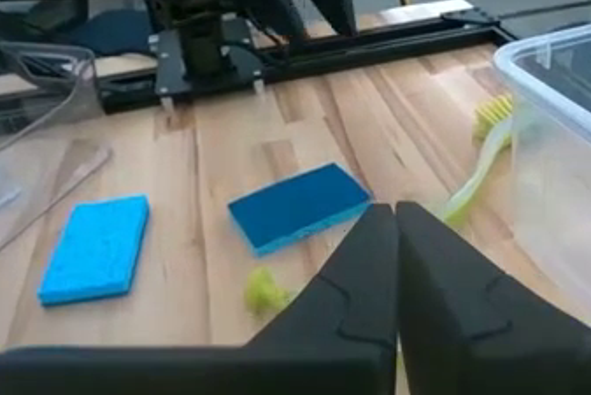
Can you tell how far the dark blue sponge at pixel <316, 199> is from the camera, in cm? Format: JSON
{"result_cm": 47.5}
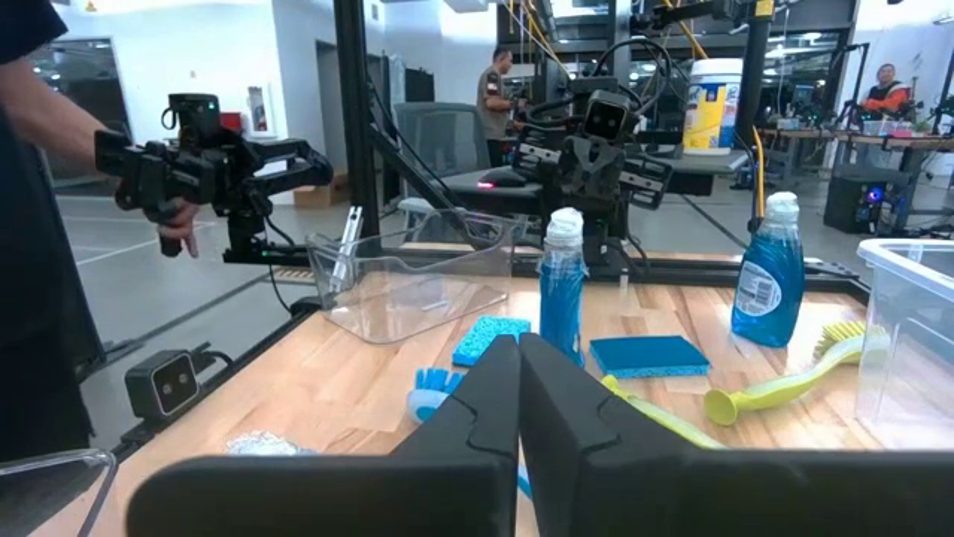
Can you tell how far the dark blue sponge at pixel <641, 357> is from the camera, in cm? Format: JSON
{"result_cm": 49.4}
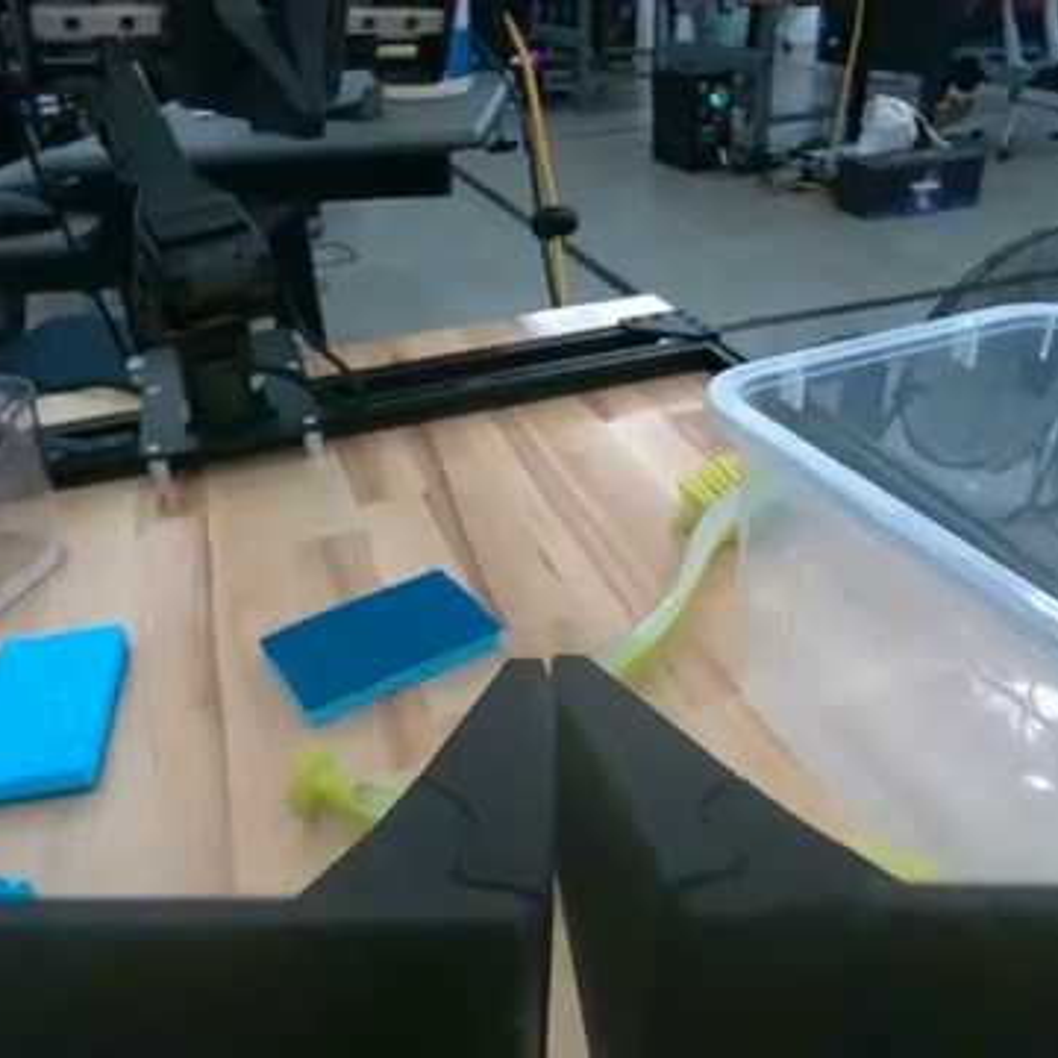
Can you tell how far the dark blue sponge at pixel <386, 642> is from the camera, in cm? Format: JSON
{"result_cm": 46.9}
